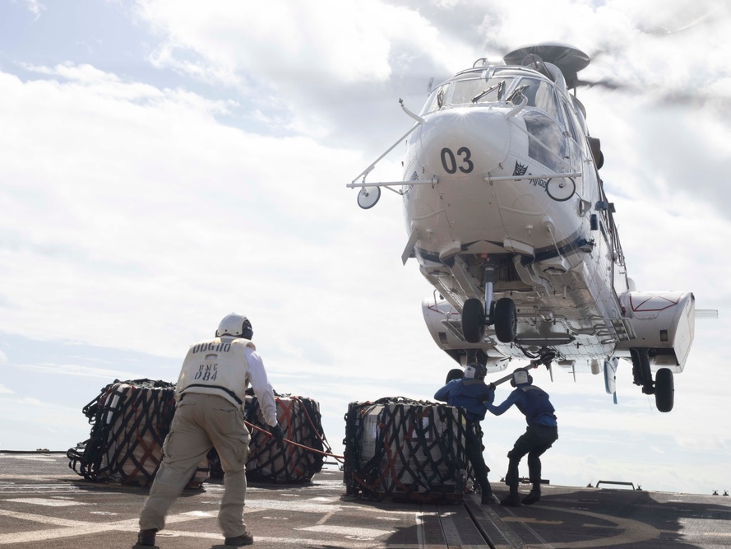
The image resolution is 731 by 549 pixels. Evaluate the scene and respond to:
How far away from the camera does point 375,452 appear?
11.9 meters

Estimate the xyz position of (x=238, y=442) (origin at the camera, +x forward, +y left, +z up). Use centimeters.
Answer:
(713, 111, -147)

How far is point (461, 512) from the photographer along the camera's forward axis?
10401mm

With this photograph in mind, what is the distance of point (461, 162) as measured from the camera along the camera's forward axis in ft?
39.2

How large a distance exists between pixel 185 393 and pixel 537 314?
10.7m

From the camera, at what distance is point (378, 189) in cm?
1322

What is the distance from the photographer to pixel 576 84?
19.1 metres

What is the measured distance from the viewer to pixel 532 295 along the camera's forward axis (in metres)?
15.4

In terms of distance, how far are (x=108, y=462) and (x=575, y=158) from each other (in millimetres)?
8822

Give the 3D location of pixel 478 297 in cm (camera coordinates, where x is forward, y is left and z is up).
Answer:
(1520, -212, -43)

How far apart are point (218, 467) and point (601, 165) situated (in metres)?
10.4

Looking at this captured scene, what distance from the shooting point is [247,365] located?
24.0 feet

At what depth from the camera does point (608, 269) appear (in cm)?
1718

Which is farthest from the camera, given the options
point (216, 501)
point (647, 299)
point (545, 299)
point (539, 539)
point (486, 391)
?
point (647, 299)

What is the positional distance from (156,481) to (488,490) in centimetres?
672

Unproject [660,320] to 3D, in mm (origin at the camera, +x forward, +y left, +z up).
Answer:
(19358, -7028, -1096)

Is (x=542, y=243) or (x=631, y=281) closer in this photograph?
(x=542, y=243)

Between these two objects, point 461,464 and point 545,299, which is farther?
point 545,299

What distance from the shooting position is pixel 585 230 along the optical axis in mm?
14014

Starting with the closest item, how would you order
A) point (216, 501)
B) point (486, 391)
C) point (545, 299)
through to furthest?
point (216, 501)
point (486, 391)
point (545, 299)

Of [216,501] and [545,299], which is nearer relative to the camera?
[216,501]

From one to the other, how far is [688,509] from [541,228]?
5.06m

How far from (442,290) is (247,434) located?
8.74 metres
